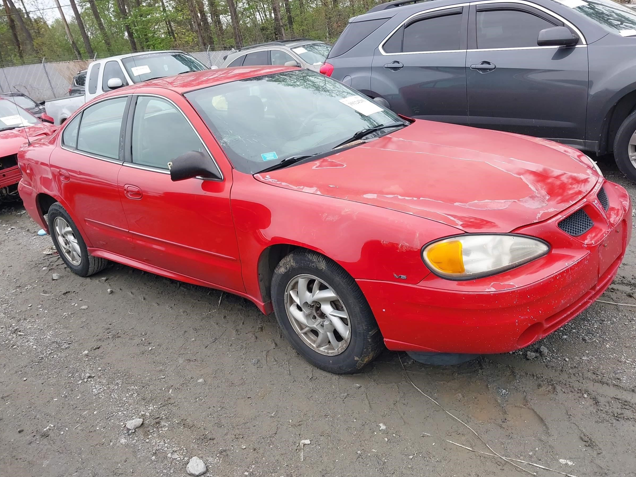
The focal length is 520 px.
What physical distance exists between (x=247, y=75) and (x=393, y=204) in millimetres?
1874

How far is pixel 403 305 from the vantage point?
7.90 feet

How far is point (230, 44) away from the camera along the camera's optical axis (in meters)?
34.3

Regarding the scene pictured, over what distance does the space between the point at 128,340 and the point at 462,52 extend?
4.46 m

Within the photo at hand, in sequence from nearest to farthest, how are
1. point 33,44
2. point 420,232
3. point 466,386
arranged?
1. point 420,232
2. point 466,386
3. point 33,44

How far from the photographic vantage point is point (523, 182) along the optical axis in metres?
2.63

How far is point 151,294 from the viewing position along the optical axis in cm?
437

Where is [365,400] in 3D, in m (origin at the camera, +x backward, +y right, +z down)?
(-2.75, 0.25, 0.86)

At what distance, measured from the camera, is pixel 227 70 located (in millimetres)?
4021

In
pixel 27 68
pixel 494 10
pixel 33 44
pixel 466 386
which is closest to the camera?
pixel 466 386

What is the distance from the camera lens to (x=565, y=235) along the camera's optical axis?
2.40m

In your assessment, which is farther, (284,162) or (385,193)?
(284,162)

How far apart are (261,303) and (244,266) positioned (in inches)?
10.0

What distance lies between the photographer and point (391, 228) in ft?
7.79

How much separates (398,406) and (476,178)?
1.24 metres

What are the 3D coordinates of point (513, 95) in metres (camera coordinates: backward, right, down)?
(-5.28, 1.99, -1.45)

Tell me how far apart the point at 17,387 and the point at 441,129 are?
3.30 meters

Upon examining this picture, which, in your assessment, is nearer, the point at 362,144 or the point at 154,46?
the point at 362,144

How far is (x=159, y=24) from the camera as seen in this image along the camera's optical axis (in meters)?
35.9

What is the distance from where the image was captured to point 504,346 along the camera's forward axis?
2.33 metres

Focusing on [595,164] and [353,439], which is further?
[595,164]

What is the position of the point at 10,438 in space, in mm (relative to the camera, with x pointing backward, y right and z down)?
(-2893, -1703, 1112)

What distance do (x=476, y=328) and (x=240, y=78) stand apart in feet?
8.08
